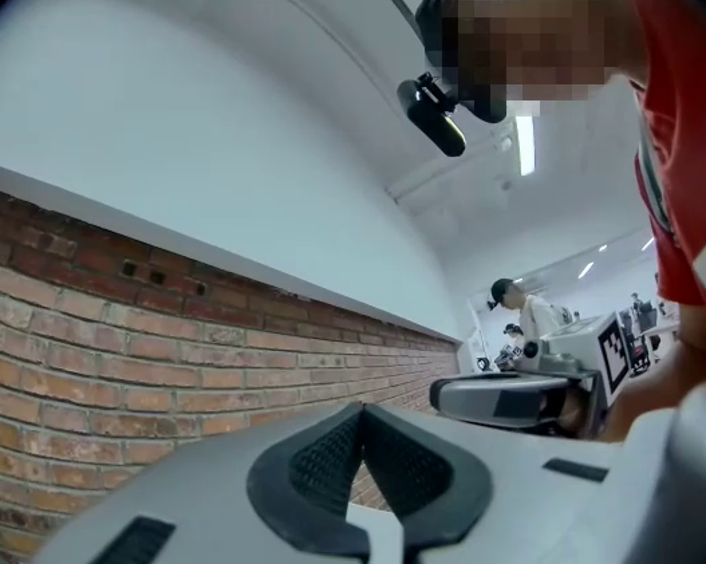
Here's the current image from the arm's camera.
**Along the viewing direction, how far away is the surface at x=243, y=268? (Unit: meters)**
about 0.552 meters

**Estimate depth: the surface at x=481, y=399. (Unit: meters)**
about 0.105 meters

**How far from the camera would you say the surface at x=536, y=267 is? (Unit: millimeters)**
about 2445 millimeters

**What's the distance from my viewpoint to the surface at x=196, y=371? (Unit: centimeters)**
about 41.2 centimeters

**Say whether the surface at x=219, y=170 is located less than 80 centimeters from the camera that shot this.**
yes

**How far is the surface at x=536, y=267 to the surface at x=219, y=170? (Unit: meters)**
about 3.708 meters

